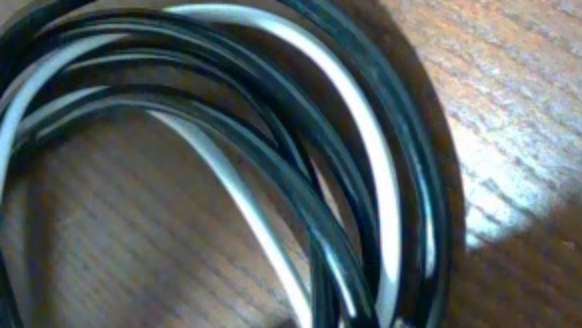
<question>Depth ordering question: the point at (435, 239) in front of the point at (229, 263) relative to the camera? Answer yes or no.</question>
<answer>yes</answer>
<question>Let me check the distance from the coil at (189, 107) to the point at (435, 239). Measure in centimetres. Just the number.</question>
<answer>4.7</answer>
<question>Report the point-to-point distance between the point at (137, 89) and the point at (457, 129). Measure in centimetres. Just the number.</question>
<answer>5.8</answer>
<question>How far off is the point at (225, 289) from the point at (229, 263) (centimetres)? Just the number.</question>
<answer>0.5</answer>
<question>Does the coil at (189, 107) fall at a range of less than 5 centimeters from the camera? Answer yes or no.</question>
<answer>no</answer>
